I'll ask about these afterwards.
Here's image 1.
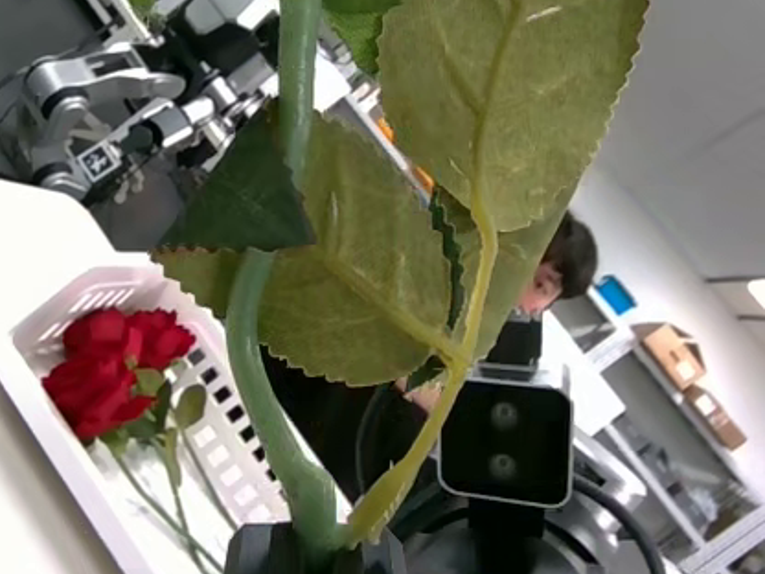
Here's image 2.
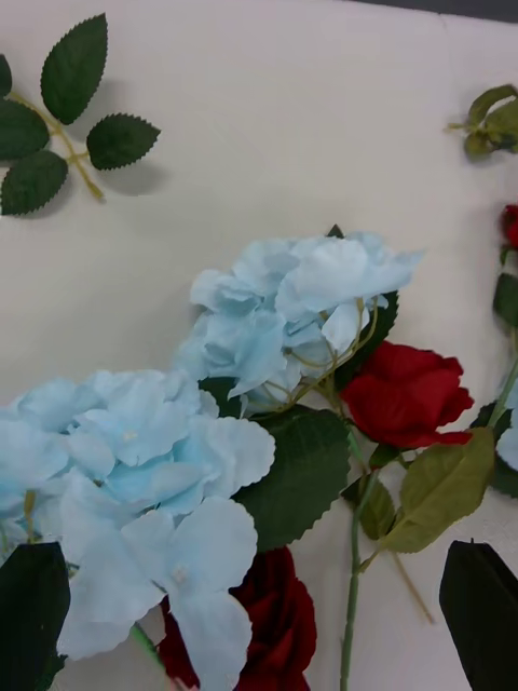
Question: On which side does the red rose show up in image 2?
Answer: right

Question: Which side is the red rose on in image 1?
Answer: left

